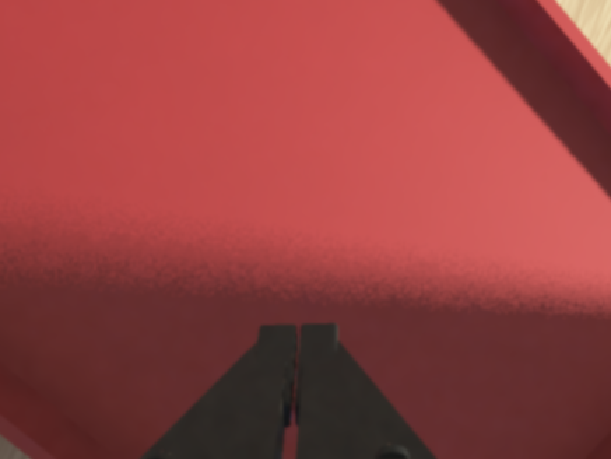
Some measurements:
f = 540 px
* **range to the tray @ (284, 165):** 18cm
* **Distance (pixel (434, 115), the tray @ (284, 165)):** 6cm
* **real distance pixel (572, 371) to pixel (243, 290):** 13cm
